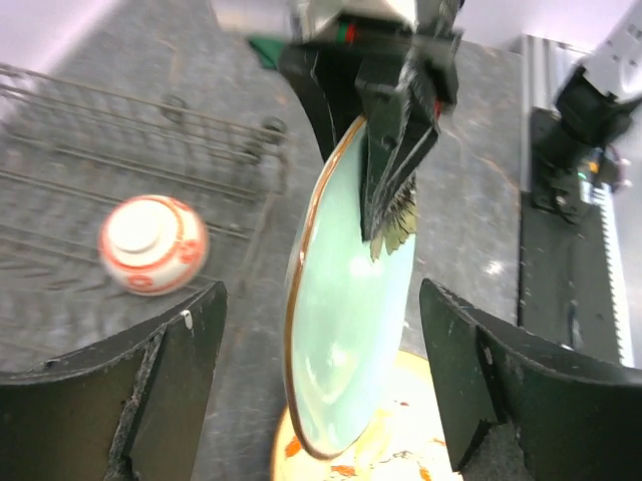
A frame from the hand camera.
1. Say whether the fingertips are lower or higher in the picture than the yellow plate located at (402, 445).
Higher.
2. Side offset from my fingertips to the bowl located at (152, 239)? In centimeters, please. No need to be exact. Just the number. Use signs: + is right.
-17
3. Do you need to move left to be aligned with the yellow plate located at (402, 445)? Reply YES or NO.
NO.
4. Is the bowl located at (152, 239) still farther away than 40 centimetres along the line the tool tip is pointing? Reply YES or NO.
NO.
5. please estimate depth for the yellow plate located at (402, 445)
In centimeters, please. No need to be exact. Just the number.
36
